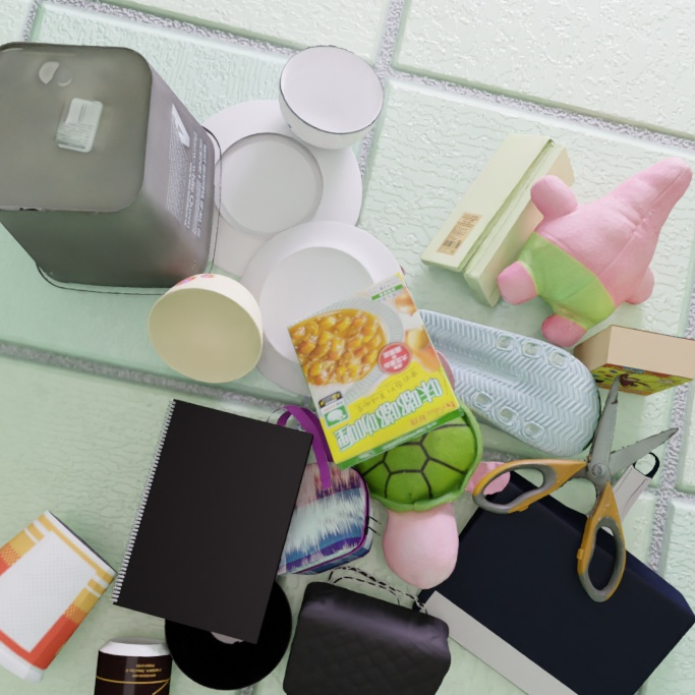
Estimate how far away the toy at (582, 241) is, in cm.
99.6
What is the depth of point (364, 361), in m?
0.913
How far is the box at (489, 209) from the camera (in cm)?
103.2
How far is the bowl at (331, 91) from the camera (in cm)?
101.8
